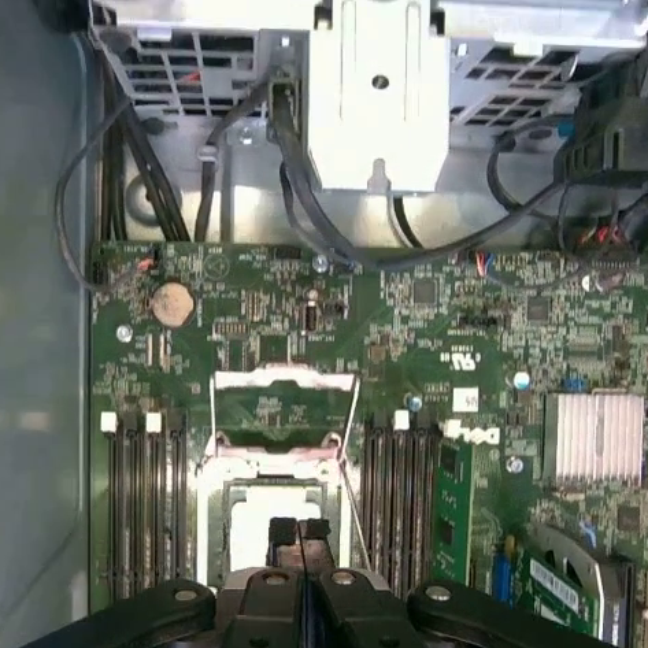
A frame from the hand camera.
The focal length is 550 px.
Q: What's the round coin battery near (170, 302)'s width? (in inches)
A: approx. 0.8in
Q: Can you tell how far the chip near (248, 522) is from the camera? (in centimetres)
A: approx. 26.0cm
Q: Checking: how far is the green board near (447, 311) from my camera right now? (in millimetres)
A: approx. 268mm
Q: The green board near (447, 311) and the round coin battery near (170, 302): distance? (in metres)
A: approx. 0.135m
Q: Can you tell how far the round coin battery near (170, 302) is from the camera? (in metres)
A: approx. 0.257m
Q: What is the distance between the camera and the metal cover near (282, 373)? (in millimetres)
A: approx. 266mm
